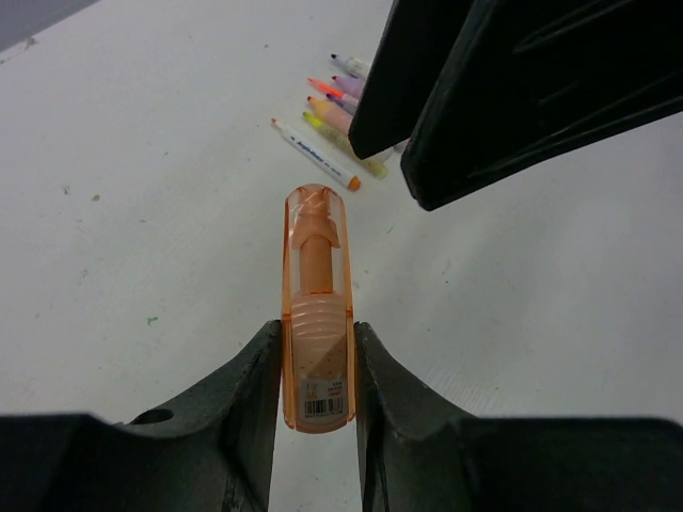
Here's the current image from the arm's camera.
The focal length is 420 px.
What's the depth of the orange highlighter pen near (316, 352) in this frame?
13.5 cm.

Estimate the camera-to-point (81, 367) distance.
28.9 cm.

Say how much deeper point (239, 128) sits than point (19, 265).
8.4 cm.

